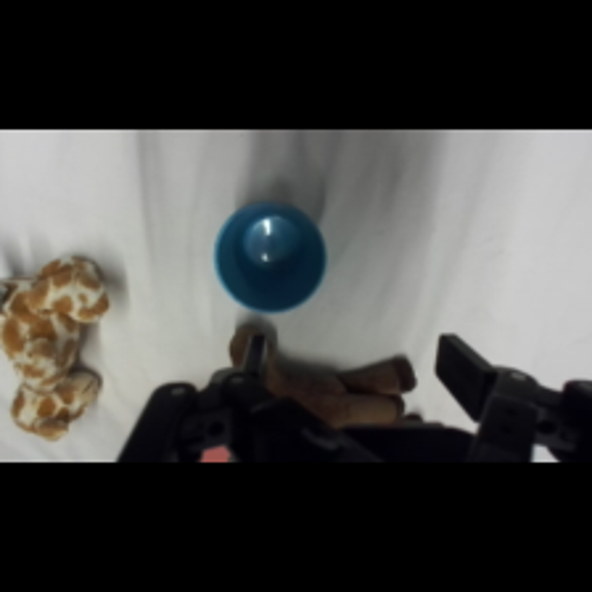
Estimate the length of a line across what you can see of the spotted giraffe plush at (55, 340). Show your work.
Real size ≈ 16.3 cm
Opposite edges: (55, 260), (55, 440)
Size in pixels = 440 - 260 = 180 px
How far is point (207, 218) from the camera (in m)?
0.293
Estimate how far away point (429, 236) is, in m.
0.303
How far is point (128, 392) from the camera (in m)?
0.341
